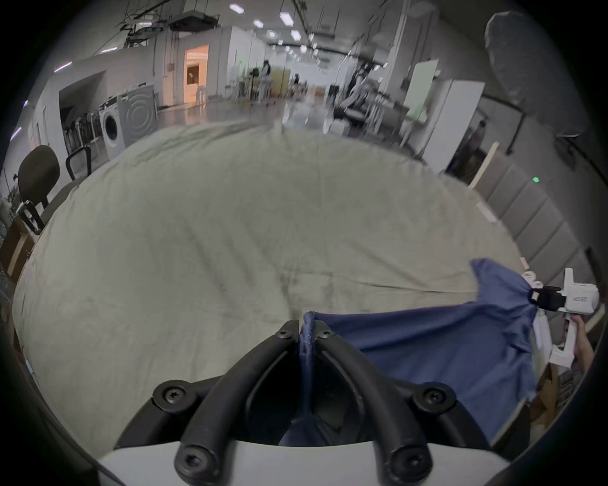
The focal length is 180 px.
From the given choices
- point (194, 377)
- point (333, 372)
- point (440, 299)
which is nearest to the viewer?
point (333, 372)

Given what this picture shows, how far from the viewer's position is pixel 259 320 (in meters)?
0.183

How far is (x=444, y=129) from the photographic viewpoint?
196.6 cm

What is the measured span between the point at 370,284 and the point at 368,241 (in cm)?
8.6

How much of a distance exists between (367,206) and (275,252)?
0.229m

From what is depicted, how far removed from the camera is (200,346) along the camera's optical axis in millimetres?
149

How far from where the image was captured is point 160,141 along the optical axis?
49.0 cm

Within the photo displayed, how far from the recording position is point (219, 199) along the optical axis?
0.301 meters

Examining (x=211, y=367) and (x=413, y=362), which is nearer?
(x=211, y=367)

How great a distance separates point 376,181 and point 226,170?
39.5 centimetres

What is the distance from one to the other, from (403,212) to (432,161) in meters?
3.059

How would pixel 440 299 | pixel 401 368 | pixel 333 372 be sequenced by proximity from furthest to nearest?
pixel 440 299, pixel 401 368, pixel 333 372

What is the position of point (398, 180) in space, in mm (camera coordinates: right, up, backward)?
(306, 208, -514)

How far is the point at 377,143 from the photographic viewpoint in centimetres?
278.6

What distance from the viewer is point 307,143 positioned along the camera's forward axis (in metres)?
0.572

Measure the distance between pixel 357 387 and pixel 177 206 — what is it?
35.8 cm

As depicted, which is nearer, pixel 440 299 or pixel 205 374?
pixel 205 374

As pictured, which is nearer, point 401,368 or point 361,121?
point 401,368

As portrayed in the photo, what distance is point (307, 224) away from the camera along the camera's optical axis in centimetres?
29.6

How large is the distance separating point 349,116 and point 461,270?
12.745 ft

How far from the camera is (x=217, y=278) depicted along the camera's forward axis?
204mm

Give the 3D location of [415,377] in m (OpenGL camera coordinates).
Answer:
(0.135, -0.162, -0.150)

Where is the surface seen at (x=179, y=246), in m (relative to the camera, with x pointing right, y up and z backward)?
(-0.181, -0.005, -0.221)
